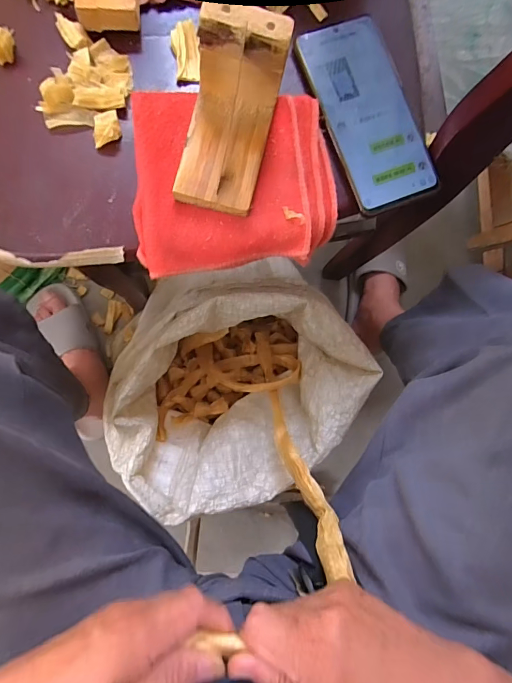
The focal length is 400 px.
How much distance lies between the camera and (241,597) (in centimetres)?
33.4

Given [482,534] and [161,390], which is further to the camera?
[161,390]

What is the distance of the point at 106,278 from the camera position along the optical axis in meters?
0.631

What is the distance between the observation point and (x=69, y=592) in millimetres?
303

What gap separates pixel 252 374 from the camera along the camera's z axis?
2.131ft

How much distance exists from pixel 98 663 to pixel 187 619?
2.05 inches

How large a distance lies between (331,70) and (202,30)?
0.430 feet

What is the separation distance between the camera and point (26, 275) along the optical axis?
68.6cm

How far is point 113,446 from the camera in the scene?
0.516 meters

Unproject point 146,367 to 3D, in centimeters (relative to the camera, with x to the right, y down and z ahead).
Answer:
(-12.8, 3.0, 46.8)

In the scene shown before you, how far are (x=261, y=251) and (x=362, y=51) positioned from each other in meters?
0.196

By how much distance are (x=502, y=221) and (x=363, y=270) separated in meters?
0.223

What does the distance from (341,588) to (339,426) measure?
256mm

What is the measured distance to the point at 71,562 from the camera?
31.2 cm

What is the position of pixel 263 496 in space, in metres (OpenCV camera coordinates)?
(0.010, 0.201, 0.519)

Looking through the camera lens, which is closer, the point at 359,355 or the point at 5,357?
the point at 5,357

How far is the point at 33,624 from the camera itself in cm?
28.6

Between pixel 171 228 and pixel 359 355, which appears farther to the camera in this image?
pixel 359 355

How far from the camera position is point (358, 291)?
0.751m

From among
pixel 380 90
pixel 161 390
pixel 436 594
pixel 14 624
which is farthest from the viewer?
pixel 161 390

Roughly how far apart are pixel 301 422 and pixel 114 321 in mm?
387

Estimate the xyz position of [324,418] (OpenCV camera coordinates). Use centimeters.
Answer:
(8.9, 10.2, 52.7)

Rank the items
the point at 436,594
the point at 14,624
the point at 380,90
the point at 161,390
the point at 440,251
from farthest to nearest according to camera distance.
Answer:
the point at 440,251 → the point at 161,390 → the point at 380,90 → the point at 436,594 → the point at 14,624
